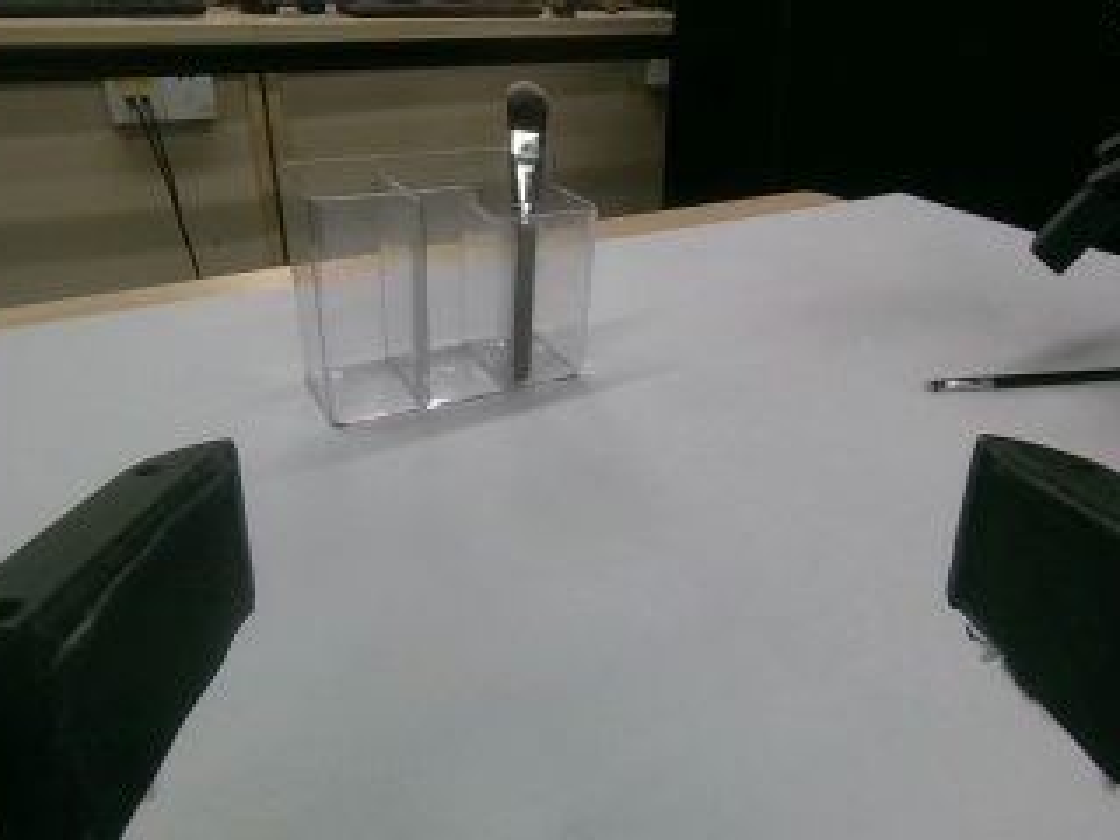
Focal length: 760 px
Q: the organizer, width
A: 5.0 inches
Q: what depth is the organizer at
A: 11.6 inches
